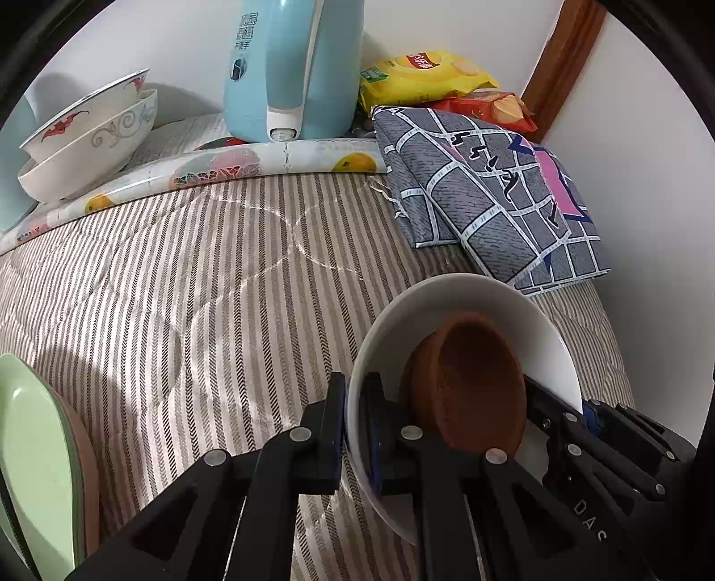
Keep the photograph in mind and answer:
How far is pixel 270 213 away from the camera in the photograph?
0.193 m

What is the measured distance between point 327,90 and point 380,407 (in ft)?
0.834

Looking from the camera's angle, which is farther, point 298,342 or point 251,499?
point 298,342

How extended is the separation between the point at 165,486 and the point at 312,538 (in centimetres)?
8.2

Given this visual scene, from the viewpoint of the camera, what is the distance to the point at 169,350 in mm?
133

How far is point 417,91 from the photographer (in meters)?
0.233

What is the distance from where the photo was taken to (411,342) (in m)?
0.127

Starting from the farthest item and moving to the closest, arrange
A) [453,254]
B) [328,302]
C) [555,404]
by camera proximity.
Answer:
[453,254] → [328,302] → [555,404]

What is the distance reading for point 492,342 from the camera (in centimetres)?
12.1

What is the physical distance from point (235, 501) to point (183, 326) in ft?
0.380

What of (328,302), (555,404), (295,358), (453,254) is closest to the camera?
(555,404)

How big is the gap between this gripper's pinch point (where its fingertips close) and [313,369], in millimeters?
26

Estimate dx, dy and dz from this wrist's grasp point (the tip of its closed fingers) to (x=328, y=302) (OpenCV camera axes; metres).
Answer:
(-0.015, -0.040, 0.036)

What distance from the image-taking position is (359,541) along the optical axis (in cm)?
10.4

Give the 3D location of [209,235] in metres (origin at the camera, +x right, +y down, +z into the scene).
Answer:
(-0.104, -0.054, 0.174)

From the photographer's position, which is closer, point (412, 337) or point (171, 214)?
point (412, 337)

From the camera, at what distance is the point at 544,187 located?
0.705 ft

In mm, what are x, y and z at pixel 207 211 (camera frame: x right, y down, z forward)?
(-114, -77, 183)

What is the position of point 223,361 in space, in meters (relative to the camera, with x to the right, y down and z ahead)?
(-0.071, 0.028, 0.137)

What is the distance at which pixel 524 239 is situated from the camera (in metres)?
0.144

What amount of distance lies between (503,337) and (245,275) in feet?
0.503

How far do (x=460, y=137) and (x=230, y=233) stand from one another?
206mm

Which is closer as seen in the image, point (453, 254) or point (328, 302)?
point (328, 302)

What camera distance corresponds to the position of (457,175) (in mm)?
159

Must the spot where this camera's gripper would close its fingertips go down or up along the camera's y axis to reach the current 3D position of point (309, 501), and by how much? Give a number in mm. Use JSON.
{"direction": "down", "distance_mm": 61}

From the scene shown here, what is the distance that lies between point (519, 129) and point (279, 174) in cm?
25.7

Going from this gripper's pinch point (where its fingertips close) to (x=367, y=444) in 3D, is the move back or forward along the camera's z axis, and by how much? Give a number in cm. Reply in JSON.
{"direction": "back", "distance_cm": 4.9}
